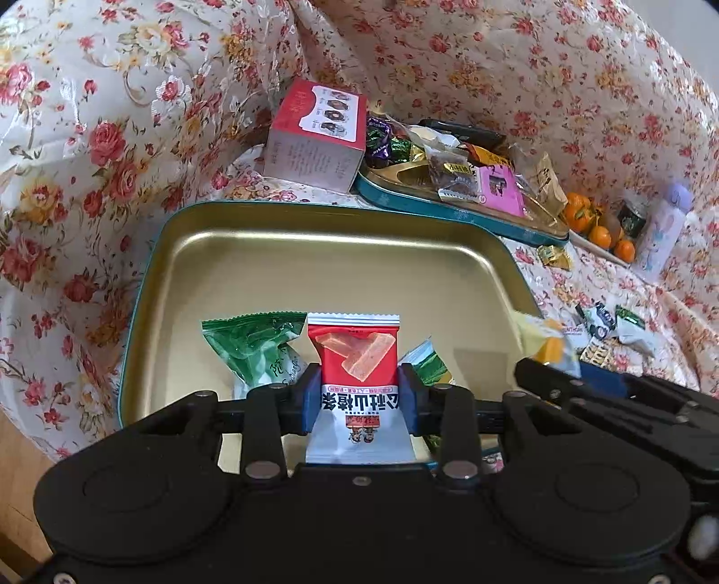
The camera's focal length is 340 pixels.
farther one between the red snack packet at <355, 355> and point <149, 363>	Point <149, 363>.
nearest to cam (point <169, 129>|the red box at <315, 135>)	Point <169, 129>.
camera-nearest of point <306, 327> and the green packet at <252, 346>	The green packet at <252, 346>.
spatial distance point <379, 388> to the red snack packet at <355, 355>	1.9 centimeters.
